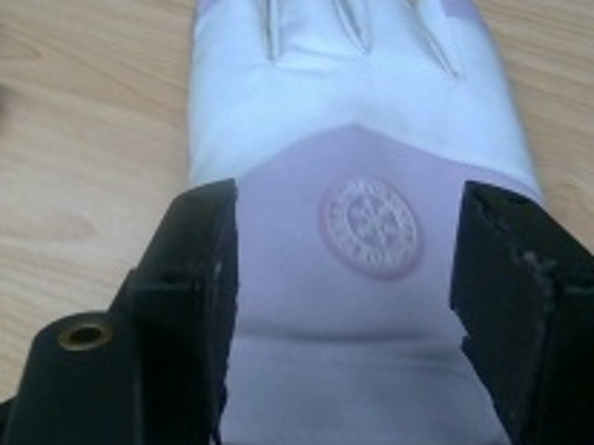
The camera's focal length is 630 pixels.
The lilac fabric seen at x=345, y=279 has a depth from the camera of 16cm.
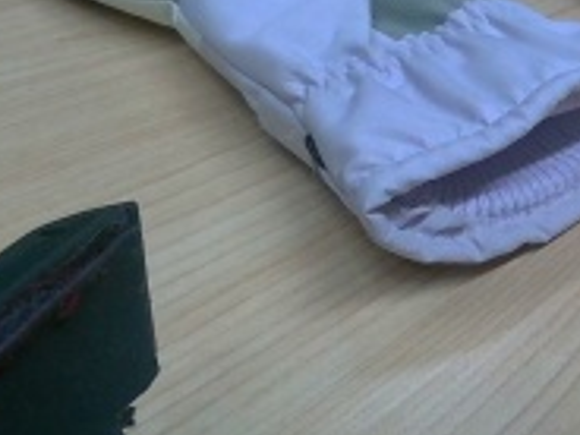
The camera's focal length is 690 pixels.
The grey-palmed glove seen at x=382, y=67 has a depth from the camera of 19cm.
